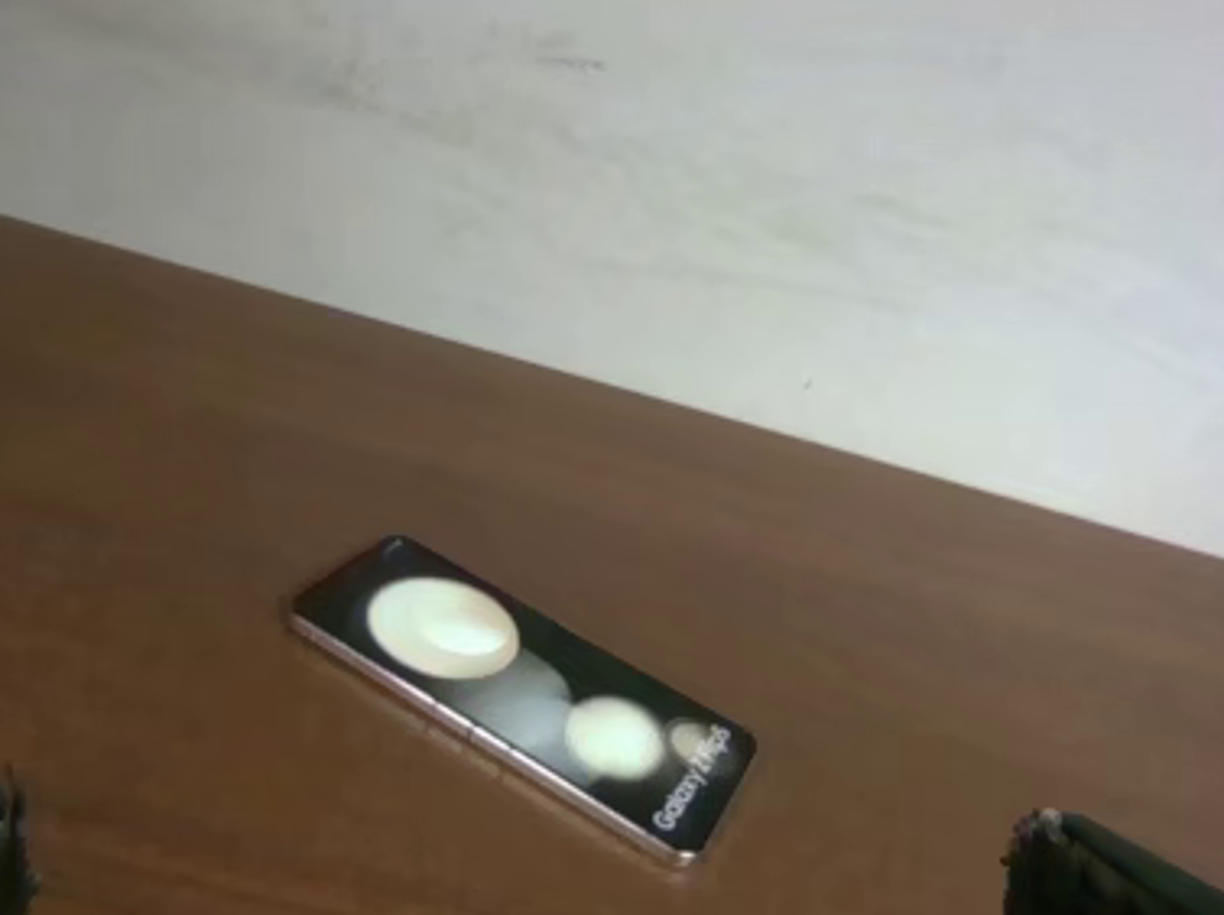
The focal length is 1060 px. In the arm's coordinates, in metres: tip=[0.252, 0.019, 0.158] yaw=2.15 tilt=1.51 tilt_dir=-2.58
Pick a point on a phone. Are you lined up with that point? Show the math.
Phone: pixel (524, 692)
Going straight down, the gripper lands: below the image
Gap right in the image ≈ 0.036 m
Gap up in the image ≈ 0.219 m
Image right, in the arm's axes = (cos(yaw), sin(yaw)) = (cos(2.15), sin(2.15)) = (-0.547, 0.837)
Image up, in the arm's axes = (-sin(yaw), cos(yaw)) = (-0.837, -0.547)
Move = gap right × image right + gap up × image up = 0.036 × (-0.547, 0.837) + 0.219 × (-0.837, -0.547) = (-0.203, -0.090) m
New position = tip + move = (0.252, 0.019) + (-0.203, -0.090) = (0.049, -0.071) m
Distance to move = √((-0.203)² + (-0.090)²) = 0.222 m
Lined up (within 0.02 m)? 0.222 ≥ 0.02, so no
